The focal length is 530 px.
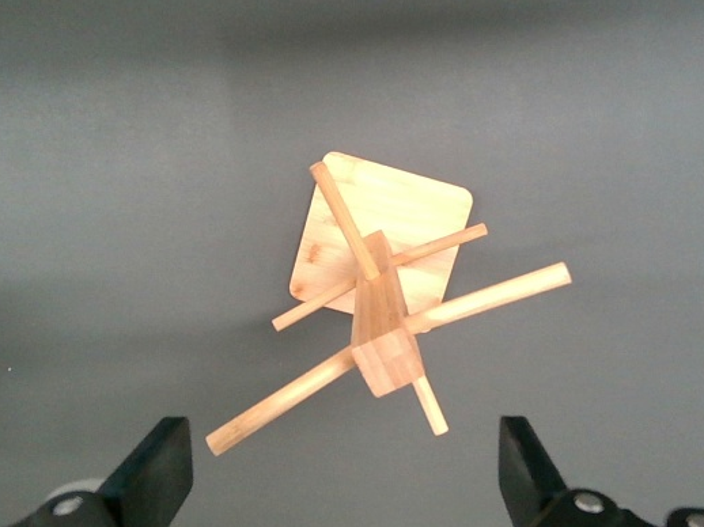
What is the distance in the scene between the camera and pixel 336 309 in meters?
0.568

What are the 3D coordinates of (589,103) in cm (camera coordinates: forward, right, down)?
(53.3, 24.7, -16.6)

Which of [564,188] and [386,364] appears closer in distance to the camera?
[386,364]

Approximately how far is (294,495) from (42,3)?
1.947 ft

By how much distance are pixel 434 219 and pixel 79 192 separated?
0.378m

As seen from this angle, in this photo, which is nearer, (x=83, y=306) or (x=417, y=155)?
(x=417, y=155)

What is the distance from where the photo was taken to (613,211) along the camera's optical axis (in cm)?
55.1

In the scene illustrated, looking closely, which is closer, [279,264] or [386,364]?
[386,364]

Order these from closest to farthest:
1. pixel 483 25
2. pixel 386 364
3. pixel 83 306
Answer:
1. pixel 386 364
2. pixel 483 25
3. pixel 83 306

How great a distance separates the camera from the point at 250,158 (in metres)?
0.553

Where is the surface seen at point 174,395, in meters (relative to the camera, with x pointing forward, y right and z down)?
(0.599, -0.199, 0.148)

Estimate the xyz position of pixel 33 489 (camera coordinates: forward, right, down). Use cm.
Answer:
(62.3, -36.9, 26.2)

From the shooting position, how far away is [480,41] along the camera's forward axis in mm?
526

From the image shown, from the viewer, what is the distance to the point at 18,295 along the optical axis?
585 millimetres

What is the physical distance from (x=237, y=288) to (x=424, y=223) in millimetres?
214

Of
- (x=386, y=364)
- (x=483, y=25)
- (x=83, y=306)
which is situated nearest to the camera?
(x=386, y=364)

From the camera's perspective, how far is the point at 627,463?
59.9 centimetres

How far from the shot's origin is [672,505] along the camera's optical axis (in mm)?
606

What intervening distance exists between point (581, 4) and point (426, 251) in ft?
1.102

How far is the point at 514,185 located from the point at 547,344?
18.0cm

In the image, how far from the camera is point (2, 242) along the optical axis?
1.888 feet

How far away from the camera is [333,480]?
0.612m

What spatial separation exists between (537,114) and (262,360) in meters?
0.396
